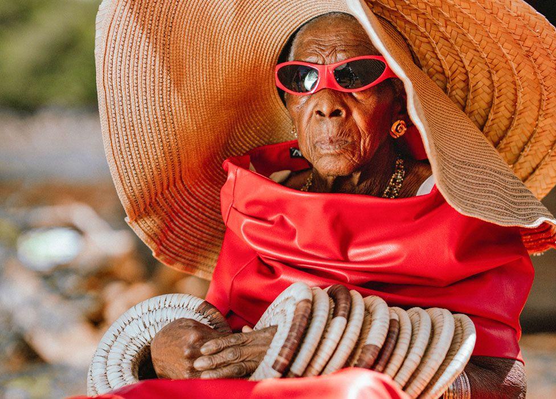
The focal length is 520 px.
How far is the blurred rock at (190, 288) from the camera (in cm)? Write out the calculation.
Opposite edges: (176, 282), (208, 289)
True size ≈ 20.9 cm
Size in the image = √((208 - 176)² + (289 - 282)²) = 33 px
Distance from the camera = focal length · true size / size in the image = 520 · 20.9 / 33 = 329.3 cm
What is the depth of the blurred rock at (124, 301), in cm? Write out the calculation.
Opposite edges: (103, 319), (155, 285)
True size ≈ 38.0 cm
Size in the image = √((155 - 103)² + (319 - 285)²) = 62 px
Distance from the camera = focal length · true size / size in the image = 520 · 38.0 / 62 = 318.7 cm
